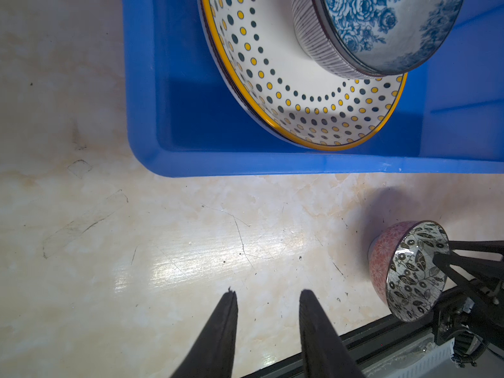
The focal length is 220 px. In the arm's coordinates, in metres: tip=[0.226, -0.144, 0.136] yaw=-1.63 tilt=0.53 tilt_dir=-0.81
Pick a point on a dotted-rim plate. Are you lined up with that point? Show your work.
Dotted-rim plate: at (304, 109)
Going straight down, the gripper lands at: (213, 228)
Error right in the image ≈ 0.076 m
Error up in the image ≈ 0.105 m
Image right, in the arm's axes = (cos(yaw), sin(yaw)) = (cos(-1.63), sin(-1.63)) = (-0.059, -0.998)
Image up, in the arm's axes = (-sin(yaw), cos(yaw)) = (0.998, -0.059)
Move = error right * image right + error up * image up = 0.076 * (-0.059, -0.998) + 0.105 * (0.998, -0.059) = (0.100, -0.082) m
Goal = tip + move = (0.226, -0.144) + (0.100, -0.082) = (0.326, -0.226) m
Distance to move = sqrt(0.100^2 + (-0.082)^2) = 0.129 m
Lined up (within 0.02 m)? 0.129 >= 0.02, so no
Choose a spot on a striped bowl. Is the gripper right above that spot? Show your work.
Striped bowl: at (321, 56)
Going straight down, the gripper lands at: (213, 228)
Error right in the image ≈ 0.063 m
Error up in the image ≈ 0.128 m
Image right, in the arm's axes = (cos(yaw), sin(yaw)) = (cos(-1.63), sin(-1.63)) = (-0.059, -0.998)
Image up, in the arm's axes = (-sin(yaw), cos(yaw)) = (0.998, -0.059)
Move = error right * image right + error up * image up = 0.063 * (-0.059, -0.998) + 0.128 * (0.998, -0.059) = (0.124, -0.070) m
Goal = tip + move = (0.226, -0.144) + (0.124, -0.070) = (0.350, -0.214) m
Distance to move = sqrt(0.124^2 + (-0.070)^2) = 0.142 m
Lined up (within 0.02 m)? 0.142 >= 0.02, so no
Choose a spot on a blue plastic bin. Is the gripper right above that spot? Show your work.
Blue plastic bin: at (288, 164)
Going straight down, the gripper lands at: (213, 228)
Error right in the image ≈ 0.029 m
Error up in the image ≈ 0.059 m
Image right, in the arm's axes = (cos(yaw), sin(yaw)) = (cos(-1.63), sin(-1.63)) = (-0.059, -0.998)
Image up, in the arm's axes = (-sin(yaw), cos(yaw)) = (0.998, -0.059)
Move = error right * image right + error up * image up = 0.029 * (-0.059, -0.998) + 0.059 * (0.998, -0.059) = (0.057, -0.032) m
Goal = tip + move = (0.226, -0.144) + (0.057, -0.032) = (0.283, -0.176) m
Distance to move = sqrt(0.057^2 + (-0.032)^2) = 0.065 m
Lined up (within 0.02 m)? 0.065 >= 0.02, so no
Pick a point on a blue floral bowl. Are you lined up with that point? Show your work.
Blue floral bowl: at (377, 30)
Going straight down, the gripper lands at: (213, 228)
Error right in the image ≈ 0.122 m
Error up in the image ≈ 0.160 m
Image right, in the arm's axes = (cos(yaw), sin(yaw)) = (cos(-1.63), sin(-1.63)) = (-0.059, -0.998)
Image up, in the arm's axes = (-sin(yaw), cos(yaw)) = (0.998, -0.059)
Move = error right * image right + error up * image up = 0.122 * (-0.059, -0.998) + 0.160 * (0.998, -0.059) = (0.152, -0.131) m
Goal = tip + move = (0.226, -0.144) + (0.152, -0.131) = (0.378, -0.275) m
Distance to move = sqrt(0.152^2 + (-0.131)^2) = 0.201 m
Lined up (within 0.02 m)? 0.201 >= 0.02, so no
